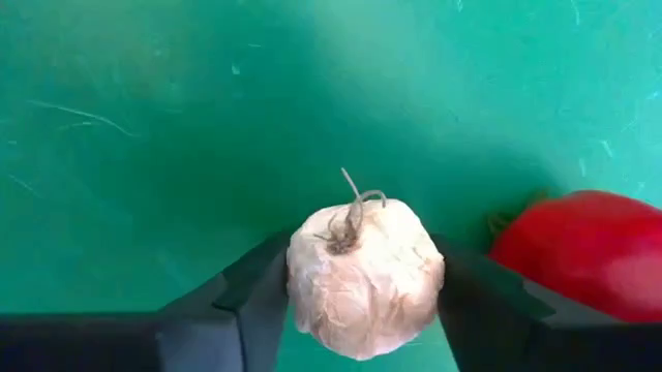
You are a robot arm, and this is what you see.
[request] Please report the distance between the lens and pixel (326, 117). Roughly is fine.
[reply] 0.10 m
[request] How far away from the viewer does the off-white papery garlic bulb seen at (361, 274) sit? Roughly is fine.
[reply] 0.08 m
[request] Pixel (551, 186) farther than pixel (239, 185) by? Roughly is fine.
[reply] 0.03 m
